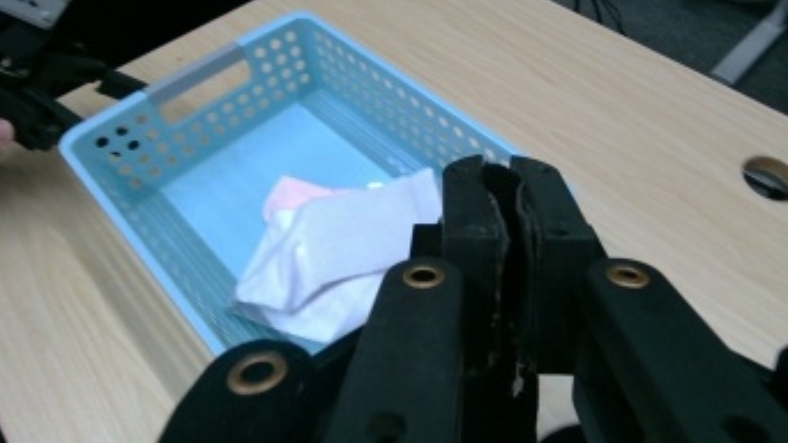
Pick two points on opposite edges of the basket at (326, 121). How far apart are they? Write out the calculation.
Physical span ≈ 21.4 cm
Edge pixels: (156, 277), (377, 58)
Span in the image = sqrt((377 - 156)^2 + (277 - 58)^2) = 311 px
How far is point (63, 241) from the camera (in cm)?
38.6
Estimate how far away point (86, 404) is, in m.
0.314
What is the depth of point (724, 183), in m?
0.422
